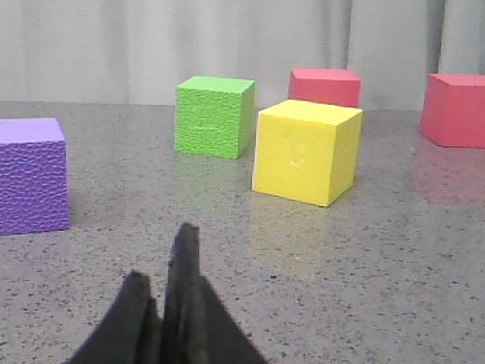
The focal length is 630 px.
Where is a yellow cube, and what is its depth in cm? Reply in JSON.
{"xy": [308, 150], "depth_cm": 45.4}
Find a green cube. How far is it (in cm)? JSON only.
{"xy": [215, 118], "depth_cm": 56.1}
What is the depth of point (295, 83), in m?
0.622
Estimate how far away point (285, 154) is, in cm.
46.5
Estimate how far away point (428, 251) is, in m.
0.394
